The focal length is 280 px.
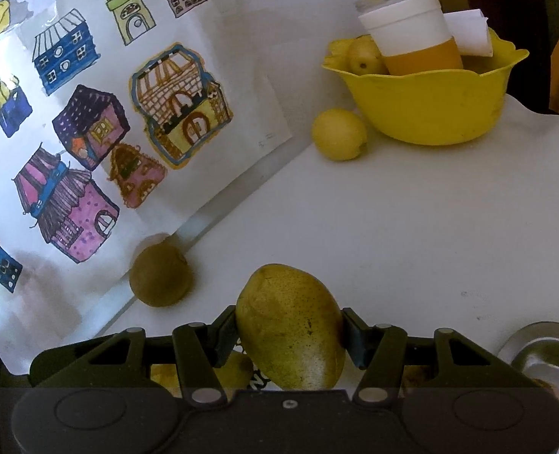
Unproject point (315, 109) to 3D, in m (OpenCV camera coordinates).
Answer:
(0.053, -0.181, 0.406)

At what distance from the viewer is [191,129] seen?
1.031 feet

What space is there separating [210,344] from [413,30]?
0.324 metres

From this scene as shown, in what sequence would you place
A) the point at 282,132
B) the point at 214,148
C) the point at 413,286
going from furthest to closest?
the point at 282,132 → the point at 214,148 → the point at 413,286

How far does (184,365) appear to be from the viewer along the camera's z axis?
6.5 cm

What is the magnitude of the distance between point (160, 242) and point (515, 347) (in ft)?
1.256

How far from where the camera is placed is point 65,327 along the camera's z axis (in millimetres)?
293

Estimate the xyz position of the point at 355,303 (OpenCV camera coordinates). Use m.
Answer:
(0.064, 0.064, 0.228)

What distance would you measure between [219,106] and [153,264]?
0.201m

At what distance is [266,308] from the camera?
107 millimetres

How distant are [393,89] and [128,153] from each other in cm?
29.0

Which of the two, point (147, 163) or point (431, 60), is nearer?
point (431, 60)

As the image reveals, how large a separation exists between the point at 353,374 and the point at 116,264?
11.98 inches

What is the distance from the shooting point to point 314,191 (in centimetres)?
34.7

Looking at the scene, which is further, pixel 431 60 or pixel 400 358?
pixel 431 60

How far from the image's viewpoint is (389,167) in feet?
1.054

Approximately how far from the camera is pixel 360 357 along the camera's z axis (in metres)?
0.091

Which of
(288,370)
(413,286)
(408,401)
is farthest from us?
(413,286)

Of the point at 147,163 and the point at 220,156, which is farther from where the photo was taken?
the point at 220,156

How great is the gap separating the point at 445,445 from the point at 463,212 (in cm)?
26.0

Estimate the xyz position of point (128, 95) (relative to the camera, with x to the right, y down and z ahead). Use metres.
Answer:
(-0.165, -0.146, 0.255)

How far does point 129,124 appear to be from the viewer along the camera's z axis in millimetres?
269

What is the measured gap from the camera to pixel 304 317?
0.104 meters
